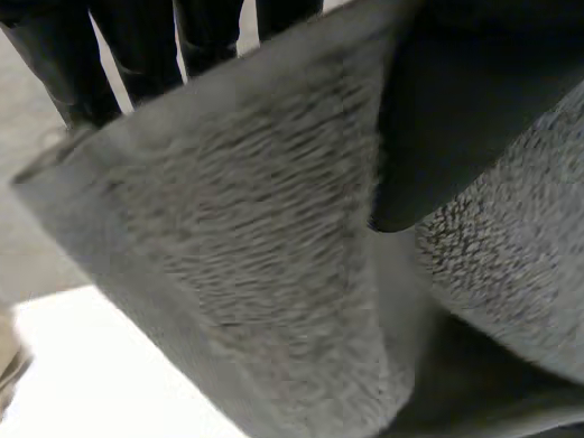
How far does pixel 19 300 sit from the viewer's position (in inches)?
23.50

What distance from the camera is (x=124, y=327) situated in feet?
1.435

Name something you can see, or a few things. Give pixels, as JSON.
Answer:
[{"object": "towel", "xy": [250, 260]}]

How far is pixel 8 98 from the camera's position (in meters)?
0.563

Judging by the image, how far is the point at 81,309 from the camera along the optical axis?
0.506 meters

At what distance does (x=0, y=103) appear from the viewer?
1.839ft

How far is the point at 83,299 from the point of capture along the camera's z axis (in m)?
0.546
